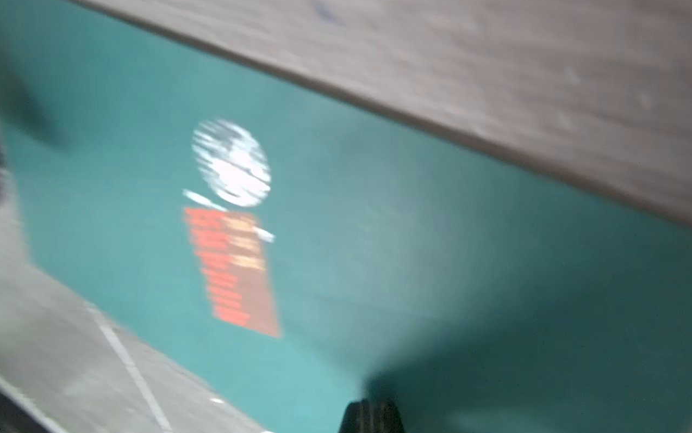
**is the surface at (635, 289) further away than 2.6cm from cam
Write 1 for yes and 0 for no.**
1

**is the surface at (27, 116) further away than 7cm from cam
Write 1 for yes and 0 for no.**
1

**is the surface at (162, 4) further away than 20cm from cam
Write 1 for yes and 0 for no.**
0

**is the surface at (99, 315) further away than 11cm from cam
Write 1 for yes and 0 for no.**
1

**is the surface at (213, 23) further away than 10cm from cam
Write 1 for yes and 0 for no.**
0

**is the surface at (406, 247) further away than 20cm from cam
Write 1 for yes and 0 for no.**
0

